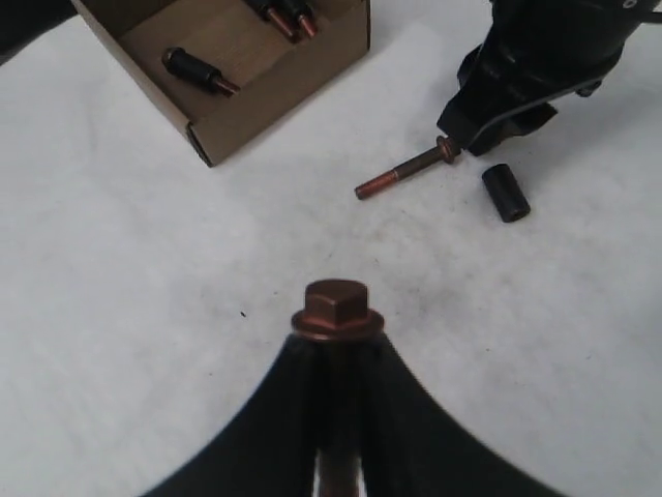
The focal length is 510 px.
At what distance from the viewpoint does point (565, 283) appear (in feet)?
1.002

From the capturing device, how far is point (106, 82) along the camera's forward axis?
0.387m

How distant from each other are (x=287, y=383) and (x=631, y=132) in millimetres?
336

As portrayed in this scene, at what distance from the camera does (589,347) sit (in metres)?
0.291

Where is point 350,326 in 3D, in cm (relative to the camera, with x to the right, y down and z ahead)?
(0.4, 2.1, 10.5)

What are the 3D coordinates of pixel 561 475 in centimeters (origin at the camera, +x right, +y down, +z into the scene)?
(11.9, 12.9, 26.7)

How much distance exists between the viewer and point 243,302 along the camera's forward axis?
1.027ft

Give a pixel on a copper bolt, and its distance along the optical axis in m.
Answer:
(336, 310), 0.103 m

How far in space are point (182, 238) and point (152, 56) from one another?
0.150 m

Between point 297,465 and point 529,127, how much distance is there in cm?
26.8

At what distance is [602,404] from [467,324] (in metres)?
0.080

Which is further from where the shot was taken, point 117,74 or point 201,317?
point 117,74

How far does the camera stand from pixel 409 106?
1.180 ft

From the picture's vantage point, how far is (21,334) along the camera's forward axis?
316 millimetres

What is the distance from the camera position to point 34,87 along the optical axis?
15.40 inches

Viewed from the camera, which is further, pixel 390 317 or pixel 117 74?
pixel 117 74

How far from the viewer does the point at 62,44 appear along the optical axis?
0.406 meters
